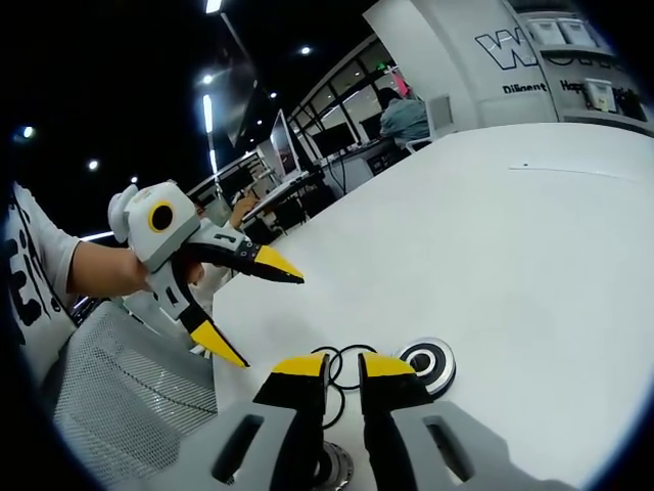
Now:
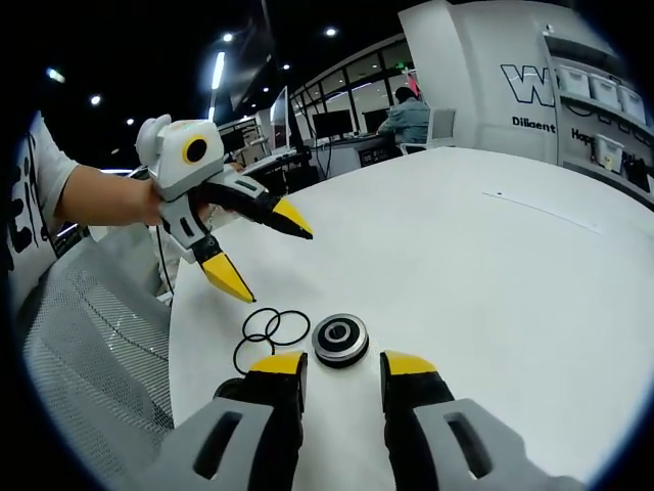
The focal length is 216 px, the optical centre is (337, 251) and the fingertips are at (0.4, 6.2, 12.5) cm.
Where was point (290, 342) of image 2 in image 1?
[352, 386]
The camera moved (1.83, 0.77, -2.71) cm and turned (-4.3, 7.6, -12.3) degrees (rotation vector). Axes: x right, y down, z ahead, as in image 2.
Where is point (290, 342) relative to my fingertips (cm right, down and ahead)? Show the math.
Same point in image 1: (352, 386)
Lens distortion: too large to triangulate
Depth by eye ~ 17.1 cm
Right of the camera ~ -4.0 cm
Down from the camera ~ 7.8 cm
Offset = (right, down, depth) - fingertips = (-4.0, 7.8, 17.1) - (0.4, 6.2, 12.5) = (-4.4, 1.6, 4.6) cm
Between the fingers? no
